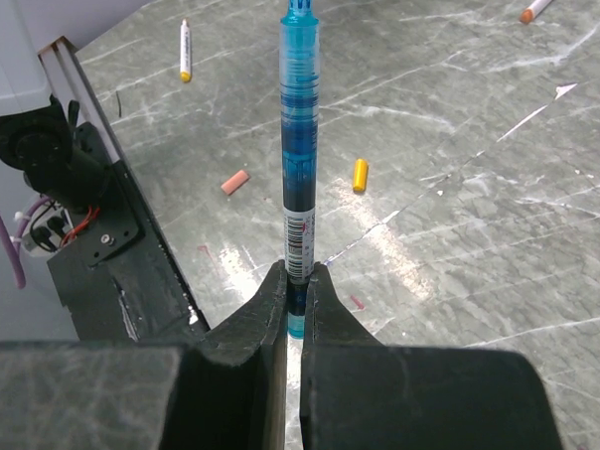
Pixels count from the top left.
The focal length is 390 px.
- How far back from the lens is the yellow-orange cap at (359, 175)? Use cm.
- The distance between the lens and the yellow-orange cap at (359, 175) is 39 cm.
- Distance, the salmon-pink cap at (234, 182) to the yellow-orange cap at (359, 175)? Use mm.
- distance from the salmon-pink cap at (234, 182) to the yellow-orange cap at (359, 175) is roughly 134 mm
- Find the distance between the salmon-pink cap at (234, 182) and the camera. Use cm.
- From the lens, the salmon-pink cap at (234, 182) is about 42 cm away.
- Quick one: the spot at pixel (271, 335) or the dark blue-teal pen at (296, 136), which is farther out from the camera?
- Given the dark blue-teal pen at (296, 136) and the spot at pixel (271, 335), the farther one from the lens is the dark blue-teal pen at (296, 136).
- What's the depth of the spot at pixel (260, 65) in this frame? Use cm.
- Seen from the camera, the spot at pixel (260, 65) lies at a depth of 49 cm.
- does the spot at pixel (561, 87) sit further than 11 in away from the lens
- yes
